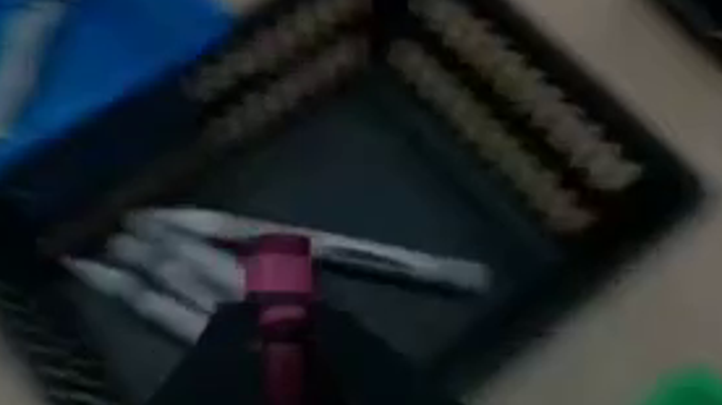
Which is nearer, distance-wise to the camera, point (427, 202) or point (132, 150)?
point (132, 150)

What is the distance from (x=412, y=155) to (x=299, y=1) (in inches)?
2.51

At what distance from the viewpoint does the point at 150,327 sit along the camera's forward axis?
237mm

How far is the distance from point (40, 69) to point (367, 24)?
0.350ft

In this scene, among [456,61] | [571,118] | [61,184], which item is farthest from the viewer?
[456,61]

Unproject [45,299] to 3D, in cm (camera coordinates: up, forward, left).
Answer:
(-2.6, 21.8, 8.5)

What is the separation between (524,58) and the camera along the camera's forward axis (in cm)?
23.7

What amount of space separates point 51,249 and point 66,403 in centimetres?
6.0

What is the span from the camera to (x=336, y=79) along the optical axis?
273mm

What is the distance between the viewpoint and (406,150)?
27.1 cm

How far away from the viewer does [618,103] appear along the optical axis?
22.6 centimetres

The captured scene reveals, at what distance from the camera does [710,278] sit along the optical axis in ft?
0.872

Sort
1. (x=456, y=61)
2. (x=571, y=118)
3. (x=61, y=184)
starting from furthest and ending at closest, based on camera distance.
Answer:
(x=456, y=61)
(x=571, y=118)
(x=61, y=184)

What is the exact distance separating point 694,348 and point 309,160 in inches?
4.75

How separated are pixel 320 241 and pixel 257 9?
0.069m

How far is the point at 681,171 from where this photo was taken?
22.1cm

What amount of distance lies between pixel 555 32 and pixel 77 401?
197mm

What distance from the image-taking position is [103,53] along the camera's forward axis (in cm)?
27.2

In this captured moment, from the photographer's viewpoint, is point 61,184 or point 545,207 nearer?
point 61,184

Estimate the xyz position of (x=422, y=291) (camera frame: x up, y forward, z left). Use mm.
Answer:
(-26, 253, -16)

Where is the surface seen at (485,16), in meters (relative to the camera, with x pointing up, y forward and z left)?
(0.050, 0.239, -0.032)

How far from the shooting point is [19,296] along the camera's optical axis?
0.199 meters

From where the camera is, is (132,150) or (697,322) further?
(697,322)
